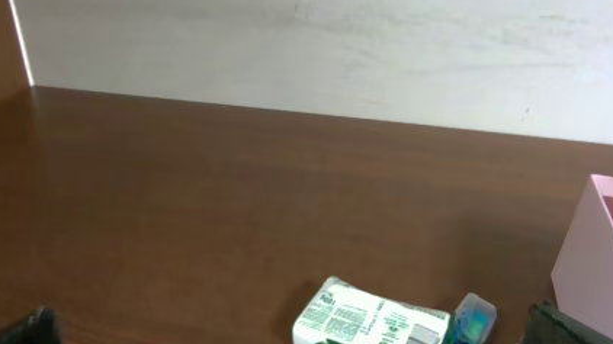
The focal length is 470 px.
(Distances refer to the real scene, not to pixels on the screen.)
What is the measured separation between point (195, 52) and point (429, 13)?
305 millimetres

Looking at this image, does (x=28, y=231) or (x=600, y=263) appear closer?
(x=600, y=263)

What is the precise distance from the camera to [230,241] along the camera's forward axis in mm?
399

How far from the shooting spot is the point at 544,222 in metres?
0.437

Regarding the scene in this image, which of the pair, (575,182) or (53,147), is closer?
(575,182)

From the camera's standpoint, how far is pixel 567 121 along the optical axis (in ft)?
1.909

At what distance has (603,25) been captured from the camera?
0.523m

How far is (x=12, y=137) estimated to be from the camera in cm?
55.4

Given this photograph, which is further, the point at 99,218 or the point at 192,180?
the point at 192,180

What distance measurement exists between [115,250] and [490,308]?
0.289 metres

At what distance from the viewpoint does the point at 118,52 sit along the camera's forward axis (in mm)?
653

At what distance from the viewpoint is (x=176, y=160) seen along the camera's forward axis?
1.697ft

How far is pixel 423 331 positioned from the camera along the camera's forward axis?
27.5 centimetres

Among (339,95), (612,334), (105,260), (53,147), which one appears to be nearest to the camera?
(612,334)

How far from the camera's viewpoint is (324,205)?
45.2 cm

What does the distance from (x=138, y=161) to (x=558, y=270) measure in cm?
41.5

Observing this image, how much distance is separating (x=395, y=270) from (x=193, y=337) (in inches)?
6.35

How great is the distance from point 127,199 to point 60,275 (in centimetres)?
10.7

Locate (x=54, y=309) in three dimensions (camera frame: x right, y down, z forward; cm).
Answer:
(-17.7, 9.7, 32.6)

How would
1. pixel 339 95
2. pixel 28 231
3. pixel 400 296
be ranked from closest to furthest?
pixel 400 296, pixel 28 231, pixel 339 95

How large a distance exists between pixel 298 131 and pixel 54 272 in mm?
325

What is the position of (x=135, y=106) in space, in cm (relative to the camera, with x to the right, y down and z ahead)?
(-23.6, -9.0, 64.5)

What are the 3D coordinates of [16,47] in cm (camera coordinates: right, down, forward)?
(-42.1, -18.1, 66.8)
